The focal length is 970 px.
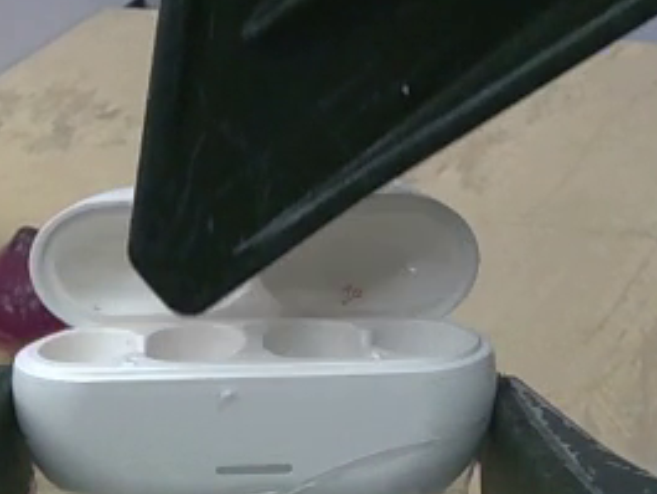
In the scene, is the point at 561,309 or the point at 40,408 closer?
the point at 40,408

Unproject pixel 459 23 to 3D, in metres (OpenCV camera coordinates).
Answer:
(0.015, -0.026, 0.111)

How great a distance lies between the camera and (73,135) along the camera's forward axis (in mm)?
709

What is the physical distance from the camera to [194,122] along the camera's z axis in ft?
0.380

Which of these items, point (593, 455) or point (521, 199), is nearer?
point (593, 455)

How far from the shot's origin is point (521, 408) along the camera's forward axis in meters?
0.129

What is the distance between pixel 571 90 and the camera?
25.08 inches

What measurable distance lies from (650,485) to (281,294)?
0.210 ft

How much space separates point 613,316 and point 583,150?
0.151 m

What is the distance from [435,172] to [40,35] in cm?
45.6

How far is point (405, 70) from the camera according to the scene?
0.373 feet

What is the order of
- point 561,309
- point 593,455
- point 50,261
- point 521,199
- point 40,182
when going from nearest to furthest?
point 593,455 < point 50,261 < point 561,309 < point 521,199 < point 40,182

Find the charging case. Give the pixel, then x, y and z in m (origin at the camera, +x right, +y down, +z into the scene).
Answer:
[259,415], at (-0.009, 0.022, 0.125)

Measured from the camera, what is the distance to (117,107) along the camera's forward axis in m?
0.738

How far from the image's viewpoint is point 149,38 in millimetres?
839

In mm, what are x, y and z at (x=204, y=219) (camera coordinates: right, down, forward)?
(-16, -3, 121)

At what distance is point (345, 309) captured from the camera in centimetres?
15.0
